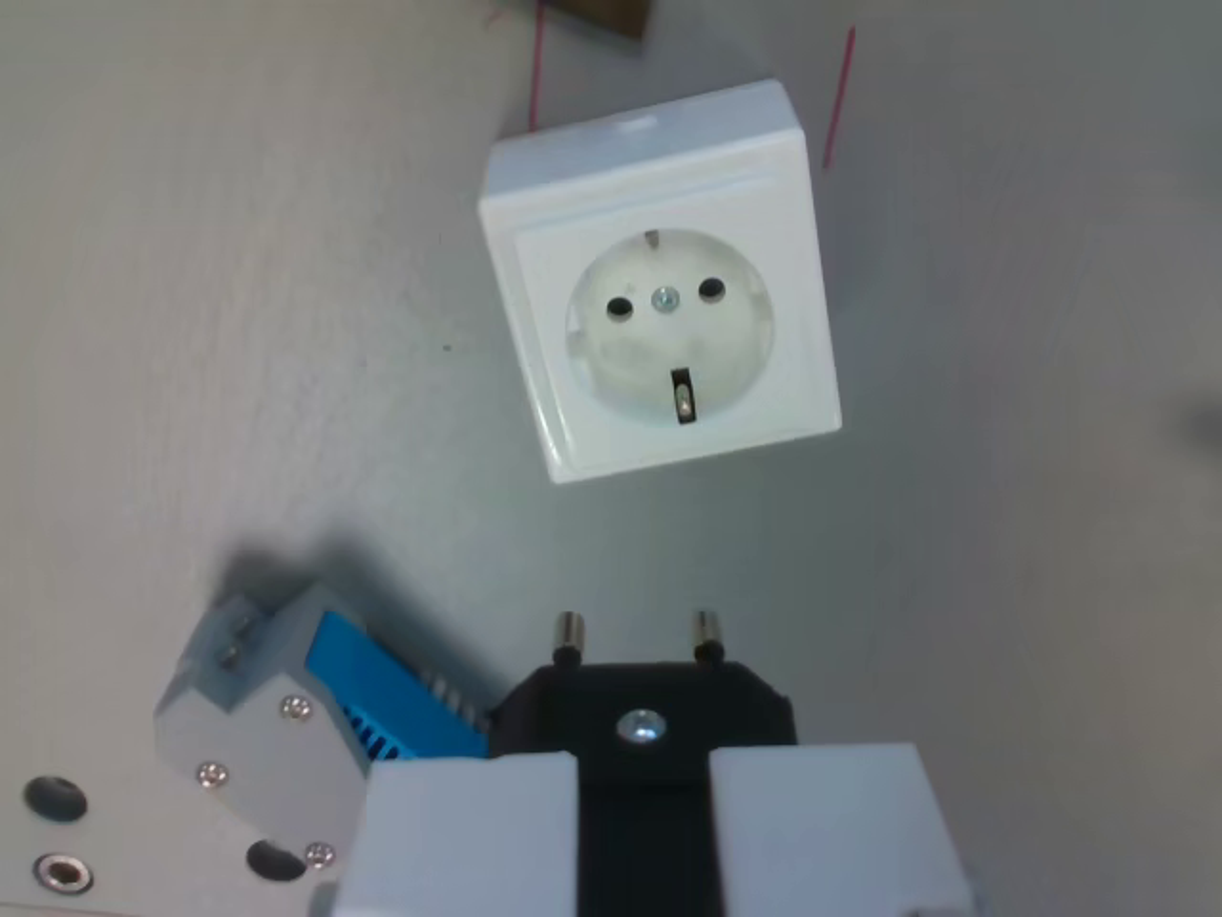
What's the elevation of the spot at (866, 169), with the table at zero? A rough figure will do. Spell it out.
zero inches
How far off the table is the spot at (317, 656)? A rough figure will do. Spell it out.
one inch
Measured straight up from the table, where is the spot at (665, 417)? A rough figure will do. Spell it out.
two inches
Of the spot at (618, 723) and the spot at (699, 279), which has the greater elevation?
the spot at (618, 723)
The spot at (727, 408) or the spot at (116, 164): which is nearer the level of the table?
the spot at (116, 164)
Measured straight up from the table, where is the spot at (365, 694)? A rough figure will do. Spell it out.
one inch
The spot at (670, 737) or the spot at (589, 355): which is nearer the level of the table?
the spot at (589, 355)
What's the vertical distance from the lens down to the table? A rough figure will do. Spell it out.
ten inches
